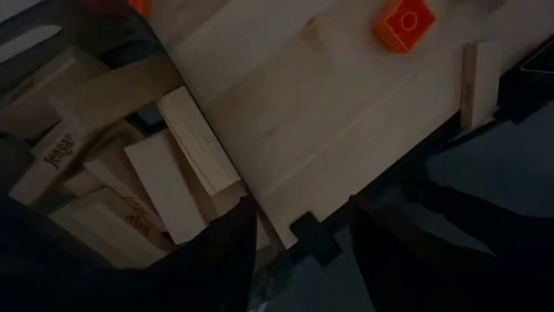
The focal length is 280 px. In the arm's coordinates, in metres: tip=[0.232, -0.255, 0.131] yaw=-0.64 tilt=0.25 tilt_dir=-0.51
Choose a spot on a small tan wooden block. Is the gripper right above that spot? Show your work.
Small tan wooden block: pixel (116, 94)
Going straight down, the gripper lands at: (252, 132)
Offset right in the image ≈ -0.084 m
Offset up in the image ≈ 0.039 m
Image right, in the arm's axes = (cos(yaw), sin(yaw)) = (cos(-0.64), sin(-0.64)) = (0.802, -0.597)
Image up, in the arm's axes = (-sin(yaw), cos(yaw)) = (0.597, 0.802)
Move = offset right · image right + offset up · image up = -0.084 · (0.802, -0.597) + 0.039 · (0.597, 0.802) = (-0.044, 0.081) m
Target = tip + move = (0.232, -0.255) + (-0.044, 0.081) = (0.188, -0.174) m
Length of the move = √((-0.044)² + 0.081²) = 0.092 m
Lined up (within 0.02 m)? 0.092 ≥ 0.02, so no
